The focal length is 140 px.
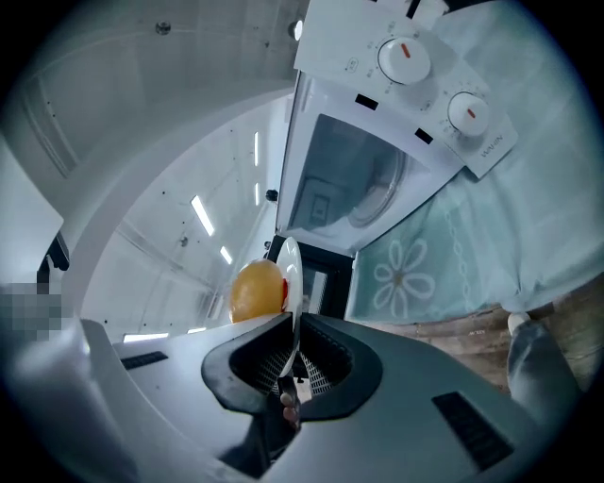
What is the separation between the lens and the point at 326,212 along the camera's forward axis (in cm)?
30.0

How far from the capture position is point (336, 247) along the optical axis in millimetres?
395

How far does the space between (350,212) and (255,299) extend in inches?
9.71

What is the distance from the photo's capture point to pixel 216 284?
4.56 meters

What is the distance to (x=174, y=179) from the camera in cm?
211.2

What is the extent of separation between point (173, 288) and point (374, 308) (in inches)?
165.18

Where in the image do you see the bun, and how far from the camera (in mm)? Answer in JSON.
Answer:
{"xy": [256, 290], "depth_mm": 122}

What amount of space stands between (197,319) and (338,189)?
18.377ft

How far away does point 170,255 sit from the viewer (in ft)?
8.21

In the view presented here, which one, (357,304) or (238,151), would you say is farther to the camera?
(238,151)

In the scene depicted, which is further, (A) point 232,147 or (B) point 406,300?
(A) point 232,147

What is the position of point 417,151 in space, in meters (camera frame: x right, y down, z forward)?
(0.147, -0.115, 0.131)

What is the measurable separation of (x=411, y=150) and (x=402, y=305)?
0.24 m

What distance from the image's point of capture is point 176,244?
2652 millimetres

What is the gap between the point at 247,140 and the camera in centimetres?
370.4

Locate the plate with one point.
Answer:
(291, 274)

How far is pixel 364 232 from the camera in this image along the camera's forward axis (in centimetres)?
31.7

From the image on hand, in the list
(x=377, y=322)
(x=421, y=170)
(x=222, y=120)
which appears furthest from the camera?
(x=222, y=120)

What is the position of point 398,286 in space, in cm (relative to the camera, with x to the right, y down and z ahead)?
(17.9, 8.0, 22.5)
